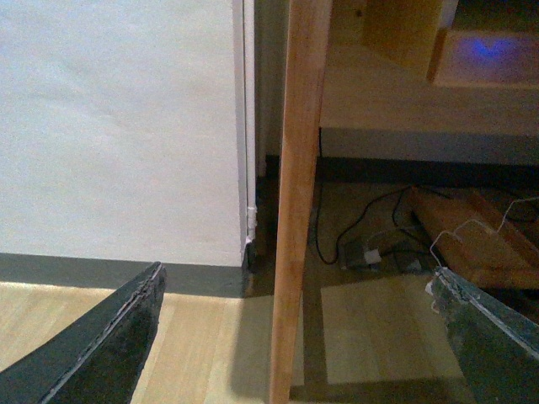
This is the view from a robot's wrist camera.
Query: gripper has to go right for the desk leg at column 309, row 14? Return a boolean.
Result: true
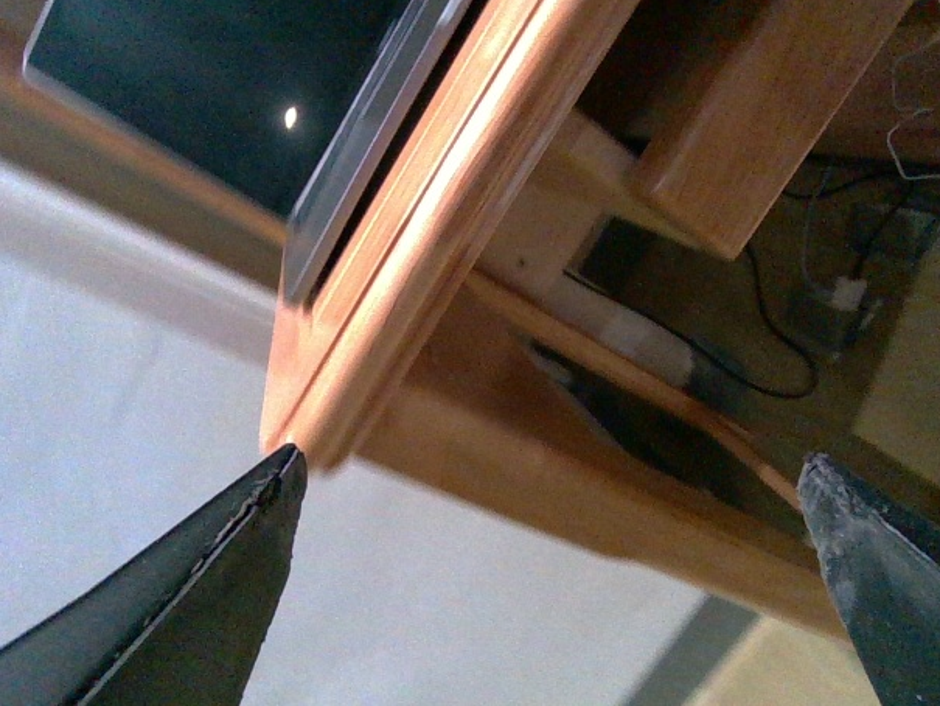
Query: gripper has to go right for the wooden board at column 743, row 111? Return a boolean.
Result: true
